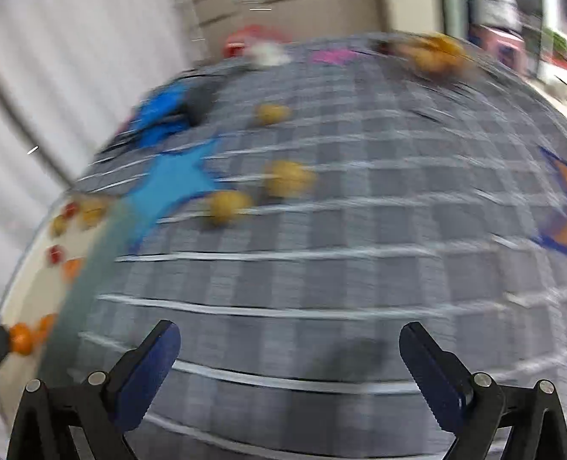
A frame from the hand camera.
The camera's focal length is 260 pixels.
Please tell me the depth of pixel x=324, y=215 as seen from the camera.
17.3cm
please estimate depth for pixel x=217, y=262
17.4cm
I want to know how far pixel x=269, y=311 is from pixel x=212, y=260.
5.8cm
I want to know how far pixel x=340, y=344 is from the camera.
12.1cm
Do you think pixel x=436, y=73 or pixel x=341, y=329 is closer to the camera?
pixel x=341, y=329
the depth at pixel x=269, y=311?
14.3cm
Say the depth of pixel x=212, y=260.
17.6cm
